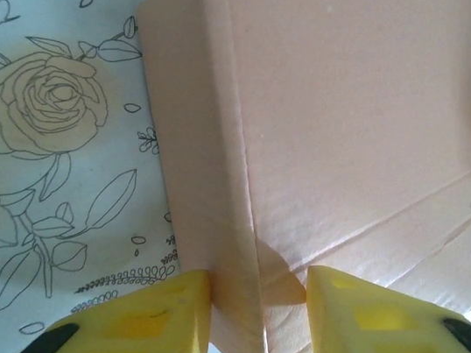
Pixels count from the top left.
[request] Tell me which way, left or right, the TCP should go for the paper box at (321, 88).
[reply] Right.
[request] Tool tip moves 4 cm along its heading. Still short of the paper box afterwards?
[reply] No.
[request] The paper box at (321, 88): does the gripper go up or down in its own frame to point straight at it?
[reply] Up.
